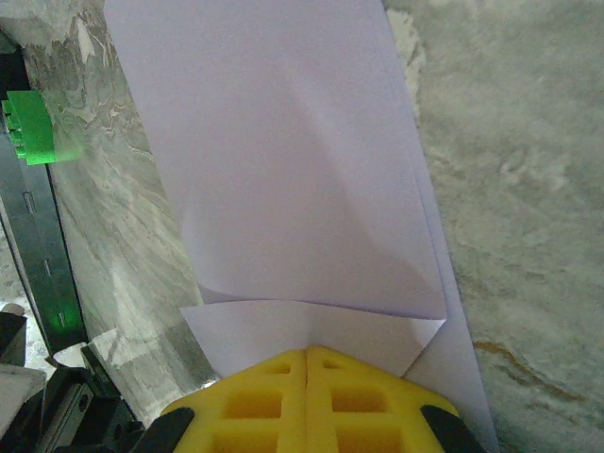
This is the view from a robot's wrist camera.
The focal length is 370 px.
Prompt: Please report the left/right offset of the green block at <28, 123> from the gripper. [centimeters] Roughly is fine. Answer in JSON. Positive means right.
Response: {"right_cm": -20}

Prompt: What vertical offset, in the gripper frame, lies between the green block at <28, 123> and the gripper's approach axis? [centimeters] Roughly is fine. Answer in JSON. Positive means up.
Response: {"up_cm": 3}

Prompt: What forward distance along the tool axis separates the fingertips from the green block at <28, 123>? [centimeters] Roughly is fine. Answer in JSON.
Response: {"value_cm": 21}

